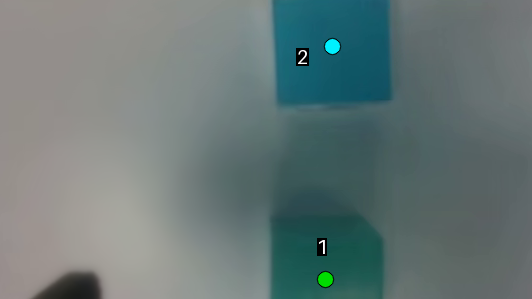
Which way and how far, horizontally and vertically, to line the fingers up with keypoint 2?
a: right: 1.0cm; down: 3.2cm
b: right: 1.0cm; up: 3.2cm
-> b
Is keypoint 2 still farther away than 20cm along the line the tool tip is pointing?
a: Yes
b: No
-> b
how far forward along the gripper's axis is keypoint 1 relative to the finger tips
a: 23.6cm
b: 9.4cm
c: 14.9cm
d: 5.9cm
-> d
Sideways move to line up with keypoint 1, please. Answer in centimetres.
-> Right: 0.8cm.
